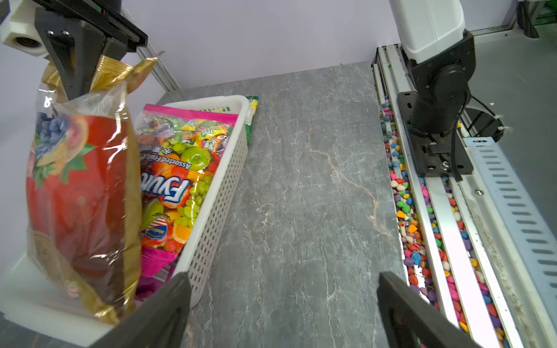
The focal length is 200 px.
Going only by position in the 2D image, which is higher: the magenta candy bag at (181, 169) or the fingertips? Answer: The magenta candy bag at (181, 169).
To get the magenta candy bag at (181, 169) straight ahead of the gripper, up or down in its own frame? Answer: Down.
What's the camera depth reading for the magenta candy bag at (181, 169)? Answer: About 29.6cm.
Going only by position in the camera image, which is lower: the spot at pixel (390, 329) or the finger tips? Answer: The spot at pixel (390, 329).
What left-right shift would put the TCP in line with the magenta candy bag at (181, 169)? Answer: Left: 15.1cm.
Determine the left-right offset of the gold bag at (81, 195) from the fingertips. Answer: Left: 17.5cm.
